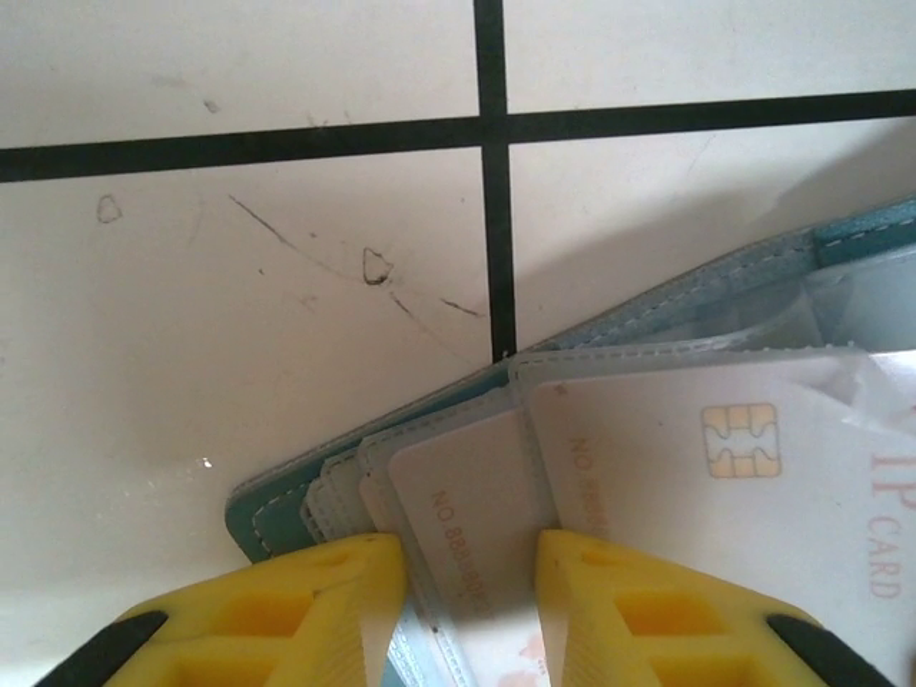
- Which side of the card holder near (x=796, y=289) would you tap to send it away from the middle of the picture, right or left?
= left
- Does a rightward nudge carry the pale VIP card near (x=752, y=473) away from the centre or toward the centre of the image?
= away from the centre
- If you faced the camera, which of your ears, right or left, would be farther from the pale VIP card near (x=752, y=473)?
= right
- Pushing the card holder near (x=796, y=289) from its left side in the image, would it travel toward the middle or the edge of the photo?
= the edge
